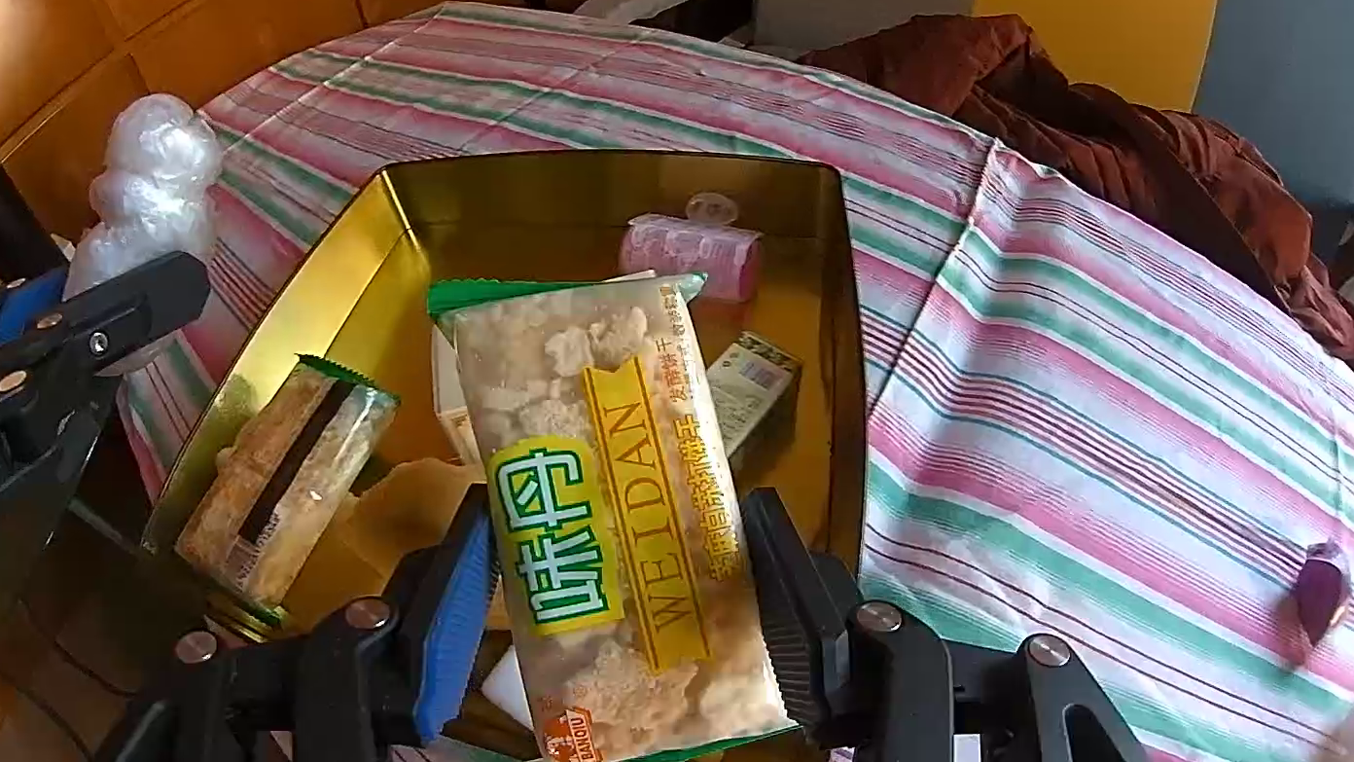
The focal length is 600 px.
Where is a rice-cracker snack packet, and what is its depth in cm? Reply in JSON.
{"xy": [614, 498], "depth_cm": 10.5}
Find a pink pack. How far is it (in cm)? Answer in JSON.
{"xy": [692, 250], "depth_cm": 27.9}
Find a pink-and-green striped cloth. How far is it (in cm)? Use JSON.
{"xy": [1061, 343], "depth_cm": 25.5}
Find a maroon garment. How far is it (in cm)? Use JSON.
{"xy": [1110, 128], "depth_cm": 38.0}
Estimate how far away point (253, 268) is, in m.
0.387
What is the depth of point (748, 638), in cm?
9.7
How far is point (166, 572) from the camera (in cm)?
18.3
